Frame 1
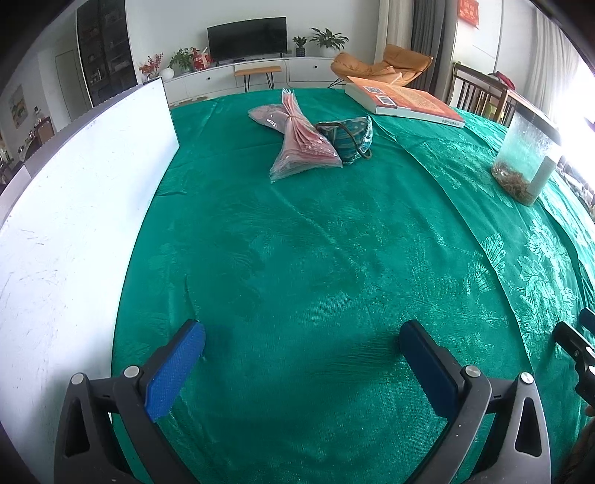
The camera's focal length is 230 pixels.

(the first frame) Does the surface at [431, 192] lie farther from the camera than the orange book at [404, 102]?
No
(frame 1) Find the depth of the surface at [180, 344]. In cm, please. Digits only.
8.4
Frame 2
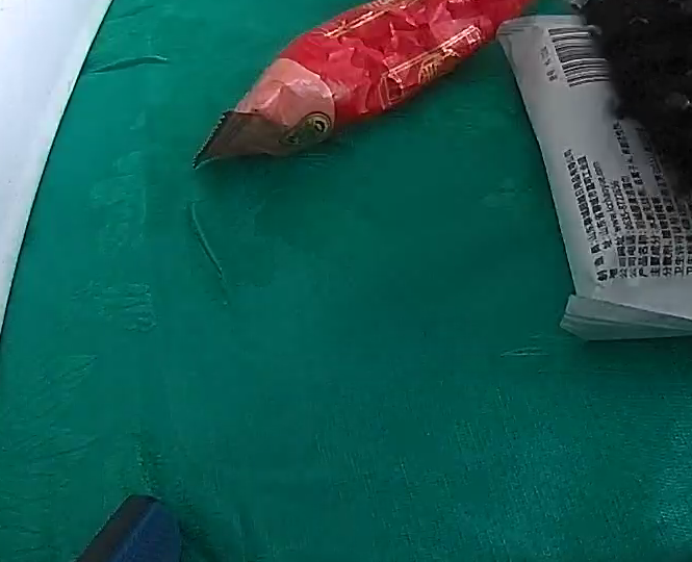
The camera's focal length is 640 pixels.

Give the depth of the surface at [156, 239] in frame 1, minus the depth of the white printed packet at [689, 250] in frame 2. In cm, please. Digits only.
2.6
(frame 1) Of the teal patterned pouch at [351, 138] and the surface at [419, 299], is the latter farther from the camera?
No
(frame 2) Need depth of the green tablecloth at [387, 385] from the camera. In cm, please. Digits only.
12.8
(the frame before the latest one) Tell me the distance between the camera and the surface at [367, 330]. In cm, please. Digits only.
11.1
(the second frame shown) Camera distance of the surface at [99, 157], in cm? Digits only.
19.2
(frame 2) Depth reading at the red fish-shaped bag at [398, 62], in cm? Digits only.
17.3
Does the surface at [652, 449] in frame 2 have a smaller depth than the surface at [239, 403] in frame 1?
No
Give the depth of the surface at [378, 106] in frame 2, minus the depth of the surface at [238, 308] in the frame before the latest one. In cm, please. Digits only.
5.5
